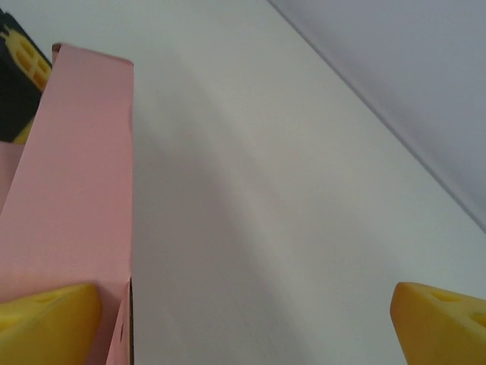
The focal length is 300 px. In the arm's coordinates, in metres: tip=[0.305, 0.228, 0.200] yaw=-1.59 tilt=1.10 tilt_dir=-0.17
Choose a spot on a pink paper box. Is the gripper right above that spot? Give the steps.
Pink paper box: pixel (66, 216)
Where the gripper would land: (184, 354)
Gap right in the image ≈ -0.064 m
Gap up in the image ≈ 0.027 m
Image right, in the arm's axes = (cos(yaw), sin(yaw)) = (cos(-1.59), sin(-1.59)) = (-0.019, -1.000)
Image up, in the arm's axes = (-sin(yaw), cos(yaw)) = (1.000, -0.019)
Move = gap right × image right + gap up × image up = -0.064 × (-0.019, -1.000) + 0.027 × (1.000, -0.019) = (0.028, 0.063) m
Goal = tip + move = (0.305, 0.228) + (0.028, 0.063) = (0.333, 0.291) m
Length of the move = √(0.028² + 0.063²) = 0.069 m
Lined up (within 0.02 m)? 0.069 ≥ 0.02, so no
